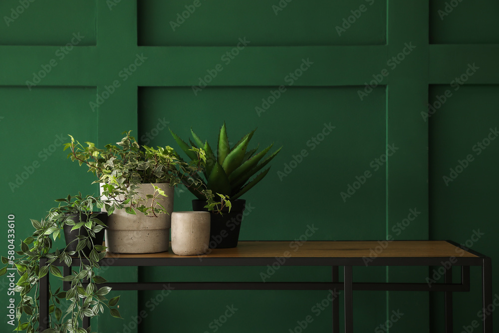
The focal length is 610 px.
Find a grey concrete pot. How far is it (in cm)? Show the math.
Position in the image: (141, 225)
Endpoints: (110, 251), (173, 196)
Size in pixels = sqrt((173 - 110)^2 + (251 - 196)^2) = 84 px
Physical size: about 21.4 cm
Depth = focal length * physical size / size in pixels = 610 * 21.4 / 84 = 155.4 cm
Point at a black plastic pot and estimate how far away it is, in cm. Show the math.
Position in the image: (223, 223)
Endpoints: (205, 201), (230, 247)
Size in pixels = sqrt((230 - 205)^2 + (247 - 201)^2) = 52 px
Physical size: about 14.1 cm
Depth = focal length * physical size / size in pixels = 610 * 14.1 / 52 = 165.4 cm
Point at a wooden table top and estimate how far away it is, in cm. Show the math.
Position in the image: (330, 250)
Endpoints: (106, 255), (475, 255)
Size in pixels = 475 - 106 = 369 px
Physical size: about 99.2 cm
Depth = focal length * physical size / size in pixels = 610 * 99.2 / 369 = 164.0 cm
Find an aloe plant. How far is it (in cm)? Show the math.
Position in the image: (228, 164)
Endpoints: (171, 135), (267, 172)
Size in pixels = sqrt((267 - 171)^2 + (172 - 135)^2) = 103 px
Physical size: about 28.6 cm
Depth = focal length * physical size / size in pixels = 610 * 28.6 / 103 = 169.4 cm
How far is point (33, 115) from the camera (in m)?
2.01
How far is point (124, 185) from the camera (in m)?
1.55
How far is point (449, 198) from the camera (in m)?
2.02
